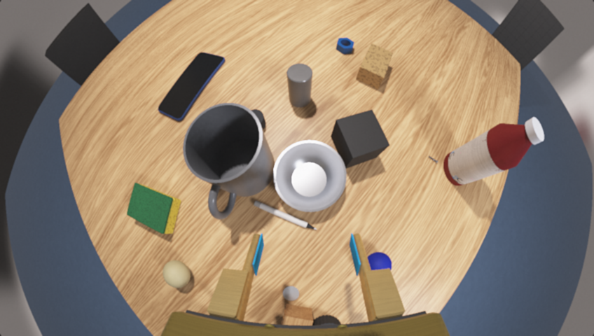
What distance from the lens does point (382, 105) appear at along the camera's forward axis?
1.102 feet

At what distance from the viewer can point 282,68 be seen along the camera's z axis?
35.8 centimetres

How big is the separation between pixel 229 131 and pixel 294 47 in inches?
8.91

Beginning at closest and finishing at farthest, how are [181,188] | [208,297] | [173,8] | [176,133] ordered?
[208,297] → [181,188] → [176,133] → [173,8]

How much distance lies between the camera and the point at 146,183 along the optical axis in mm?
307

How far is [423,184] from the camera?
0.299 metres

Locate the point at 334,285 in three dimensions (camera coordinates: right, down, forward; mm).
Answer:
(53, 167, 265)

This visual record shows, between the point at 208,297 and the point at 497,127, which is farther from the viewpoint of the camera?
the point at 208,297

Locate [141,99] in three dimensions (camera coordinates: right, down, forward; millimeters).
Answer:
(-334, -147, 354)

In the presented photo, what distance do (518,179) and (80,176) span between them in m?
2.695

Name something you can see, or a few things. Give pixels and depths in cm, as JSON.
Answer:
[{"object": "mug", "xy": [228, 153], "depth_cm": 31.3}, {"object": "block", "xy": [297, 316], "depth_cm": 22.2}, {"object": "bowl", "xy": [309, 176], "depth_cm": 30.2}, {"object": "ball", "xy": [380, 261], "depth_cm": 23.8}, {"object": "coin", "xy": [291, 293], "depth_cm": 26.2}, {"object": "cube", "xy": [358, 138], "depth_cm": 26.1}]

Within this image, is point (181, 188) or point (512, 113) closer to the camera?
point (181, 188)

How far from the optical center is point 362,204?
294 millimetres

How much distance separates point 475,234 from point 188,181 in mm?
508

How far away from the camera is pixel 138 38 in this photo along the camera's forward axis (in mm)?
419

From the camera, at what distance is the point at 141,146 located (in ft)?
1.069

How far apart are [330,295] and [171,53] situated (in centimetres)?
57.9

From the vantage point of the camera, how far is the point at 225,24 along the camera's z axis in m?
0.402
